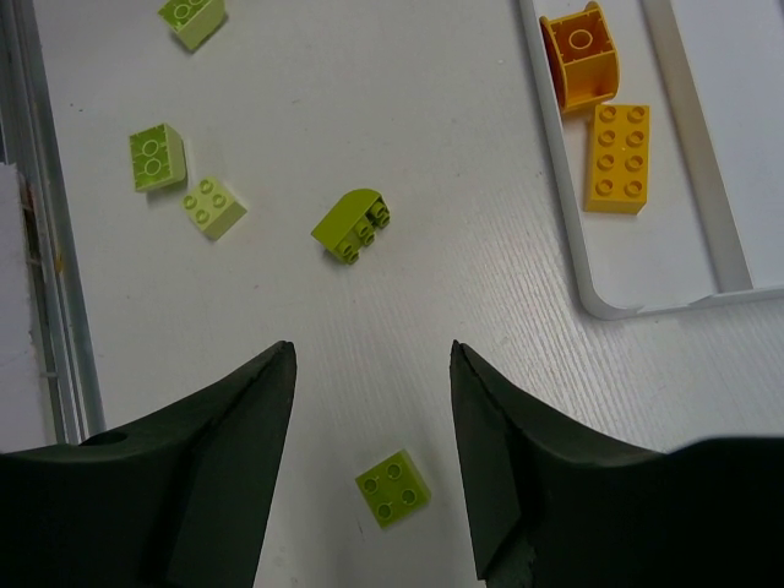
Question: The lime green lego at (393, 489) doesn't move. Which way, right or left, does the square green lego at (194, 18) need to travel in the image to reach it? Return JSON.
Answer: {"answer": "right"}

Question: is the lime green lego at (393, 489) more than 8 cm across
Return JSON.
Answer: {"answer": false}

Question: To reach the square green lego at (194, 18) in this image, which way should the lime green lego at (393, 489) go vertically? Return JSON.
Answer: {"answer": "up"}

